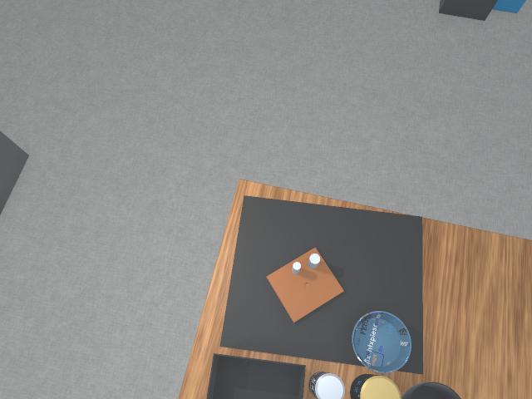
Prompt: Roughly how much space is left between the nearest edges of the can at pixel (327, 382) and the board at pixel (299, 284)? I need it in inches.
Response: ~4 inches

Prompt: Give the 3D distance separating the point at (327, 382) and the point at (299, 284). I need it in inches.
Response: ~9 inches

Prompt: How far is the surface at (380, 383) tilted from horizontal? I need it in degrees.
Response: ~0 degrees

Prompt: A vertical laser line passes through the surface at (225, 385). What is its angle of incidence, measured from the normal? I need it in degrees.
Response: ~0 degrees

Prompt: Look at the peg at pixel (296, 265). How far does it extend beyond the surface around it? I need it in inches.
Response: ~2 inches

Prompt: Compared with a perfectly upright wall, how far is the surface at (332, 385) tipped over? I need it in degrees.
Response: ~90 degrees

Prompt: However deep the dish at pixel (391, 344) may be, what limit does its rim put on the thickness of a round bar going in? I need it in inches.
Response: ~5 inches

